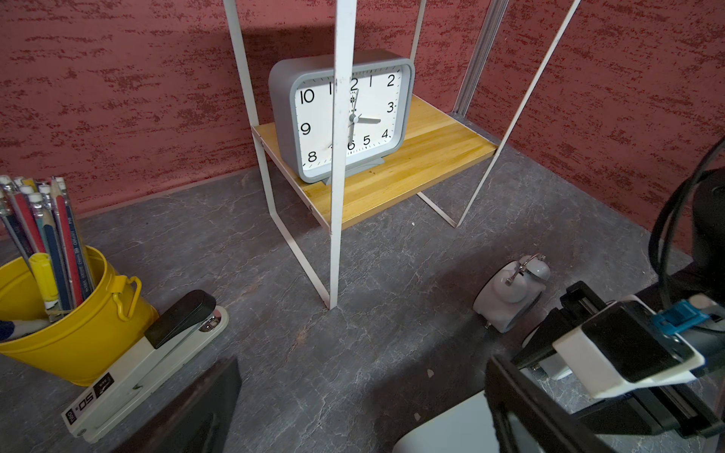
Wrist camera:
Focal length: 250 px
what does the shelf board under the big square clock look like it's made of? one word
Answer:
Wood
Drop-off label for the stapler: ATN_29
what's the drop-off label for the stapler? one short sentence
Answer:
The stapler's drop-off label is ATN_29.
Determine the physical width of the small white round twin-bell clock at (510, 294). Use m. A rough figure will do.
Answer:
around 0.06 m
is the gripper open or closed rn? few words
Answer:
It's open
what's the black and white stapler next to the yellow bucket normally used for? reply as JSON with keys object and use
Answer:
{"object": "stapler", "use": "fastening sheets of paper together"}
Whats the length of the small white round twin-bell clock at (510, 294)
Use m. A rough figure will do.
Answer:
around 0.10 m
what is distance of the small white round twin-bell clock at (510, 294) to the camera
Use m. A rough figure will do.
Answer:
around 0.30 m
